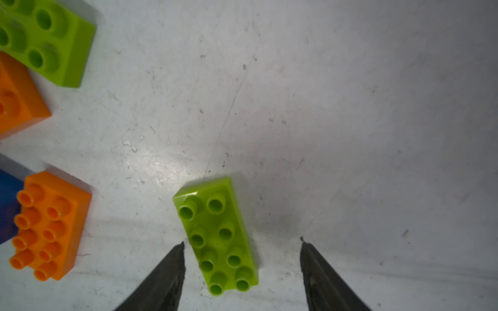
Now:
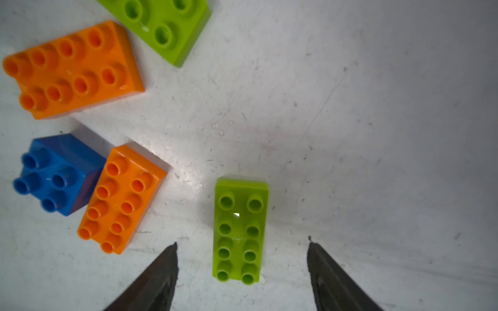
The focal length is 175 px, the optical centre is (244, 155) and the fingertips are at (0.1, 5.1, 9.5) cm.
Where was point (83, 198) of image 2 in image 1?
[12, 228]
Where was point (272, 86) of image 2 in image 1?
[173, 95]
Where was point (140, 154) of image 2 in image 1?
[62, 178]
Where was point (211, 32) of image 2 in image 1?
[100, 47]
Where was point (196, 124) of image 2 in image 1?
[108, 143]
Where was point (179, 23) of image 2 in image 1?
[55, 43]
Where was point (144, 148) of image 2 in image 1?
[65, 172]
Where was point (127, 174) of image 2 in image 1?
[44, 201]
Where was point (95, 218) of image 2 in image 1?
[22, 248]
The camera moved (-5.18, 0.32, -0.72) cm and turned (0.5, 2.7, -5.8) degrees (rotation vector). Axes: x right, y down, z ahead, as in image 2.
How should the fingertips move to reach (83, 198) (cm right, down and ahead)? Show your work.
Match in image 1: (12, 228)
Lens distortion: small
Without the rotation = (12, 228) rotated by (-0.5, -2.7, 5.8) degrees = (-20, 209)
Shift in x = -20 - 83 = -103 px
Pixels from centre = -20 - 244 = -264 px
Depth = (focal length * move right - pixels from centre * move ahead) / shift = (175 * (-5.18) - (-264) * (-0.72)) / (-103) = (-906.5 - 190.08) / (-103) = -1096.58 / (-103) = 10.6 cm
Right of the camera = (x - centre x) * depth / focal length = (83 - 244) * 10.6 / 175 = -9.8 cm
Down from the camera = (y - centre y) * depth / focal length = (198 - 155) * 10.6 / 175 = 2.6 cm
Offset = (right, down, depth) - fingertips = (-9.8, 2.6, 10.6) - (0.1, 5.1, 9.5) = (-9.9, -2.5, 1.1) cm
Between the fingers? no
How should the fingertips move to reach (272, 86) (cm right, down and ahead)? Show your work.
Match in image 1: (173, 95)
Lens distortion: small
Without the rotation = (173, 95) rotated by (-0.5, -2.7, 5.8) degrees = (170, 88)
Shift in x = 170 - 272 = -102 px
Pixels from centre = 170 - 244 = -74 px
Depth = (focal length * move right - pixels from centre * move ahead) / shift = (175 * (-5.18) - (-74) * (-0.72)) / (-102) = (-906.5 - 53.28) / (-102) = -959.78 / (-102) = 9.4 cm
Right of the camera ≈ 1.5 cm
Down from the camera ≈ -3.5 cm
Offset = (right, down, depth) - fingertips = (1.5, -3.5, 9.4) - (0.1, 5.1, 9.5) = (1.4, -8.6, -0.1) cm
Between the fingers? no
